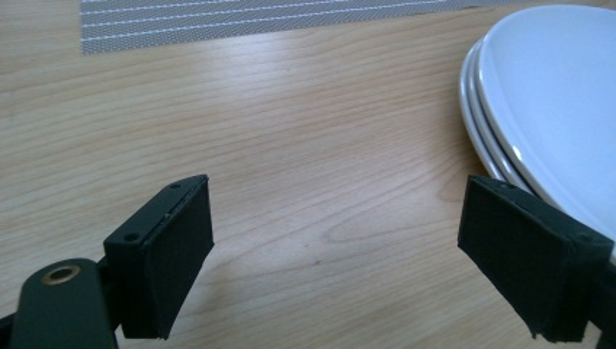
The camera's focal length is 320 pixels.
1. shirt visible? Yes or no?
no
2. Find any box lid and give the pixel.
I don't see any box lid in this image.
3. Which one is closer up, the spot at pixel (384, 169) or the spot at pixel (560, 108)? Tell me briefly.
The spot at pixel (384, 169) is closest.
